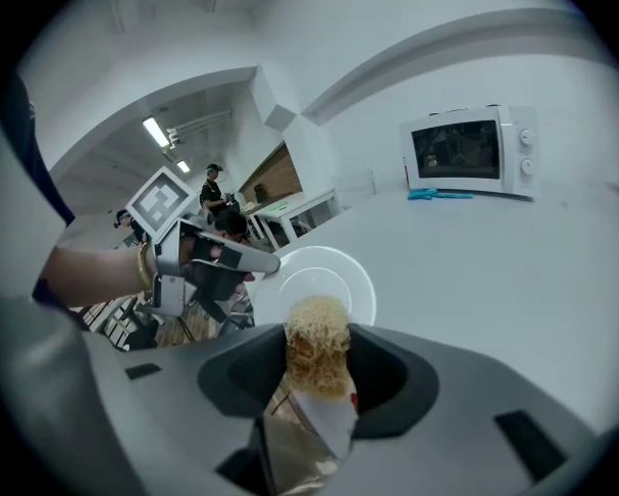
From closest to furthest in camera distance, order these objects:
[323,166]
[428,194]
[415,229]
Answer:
[415,229]
[428,194]
[323,166]

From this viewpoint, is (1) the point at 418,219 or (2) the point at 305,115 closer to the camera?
(1) the point at 418,219

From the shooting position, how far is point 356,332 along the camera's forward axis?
83 millimetres

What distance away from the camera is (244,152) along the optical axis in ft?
9.068

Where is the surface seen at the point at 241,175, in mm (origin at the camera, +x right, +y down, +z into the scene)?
(-1794, -1902, 3635)

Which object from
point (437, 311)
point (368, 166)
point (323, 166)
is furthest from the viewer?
point (323, 166)

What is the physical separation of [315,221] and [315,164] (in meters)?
0.713

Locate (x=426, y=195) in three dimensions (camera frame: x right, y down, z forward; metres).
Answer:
(0.375, -0.170, 0.405)

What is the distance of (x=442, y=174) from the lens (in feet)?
1.217

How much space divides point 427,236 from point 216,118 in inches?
154.75

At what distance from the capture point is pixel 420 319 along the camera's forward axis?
138 millimetres

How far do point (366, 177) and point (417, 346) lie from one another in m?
0.953

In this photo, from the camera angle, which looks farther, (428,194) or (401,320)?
(428,194)

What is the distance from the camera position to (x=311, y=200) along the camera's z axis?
1.119 metres

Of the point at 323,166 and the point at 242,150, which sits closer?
the point at 323,166

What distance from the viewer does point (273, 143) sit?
1819 mm

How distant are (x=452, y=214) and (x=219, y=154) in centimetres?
618.7

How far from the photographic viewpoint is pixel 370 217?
0.433m

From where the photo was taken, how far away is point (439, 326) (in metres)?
0.121

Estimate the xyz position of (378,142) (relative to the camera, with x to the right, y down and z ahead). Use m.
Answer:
(0.479, -0.743, 0.895)

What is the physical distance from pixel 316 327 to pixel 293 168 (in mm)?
2301

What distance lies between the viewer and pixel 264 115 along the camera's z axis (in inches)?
49.02

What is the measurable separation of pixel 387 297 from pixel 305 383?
14.8 cm
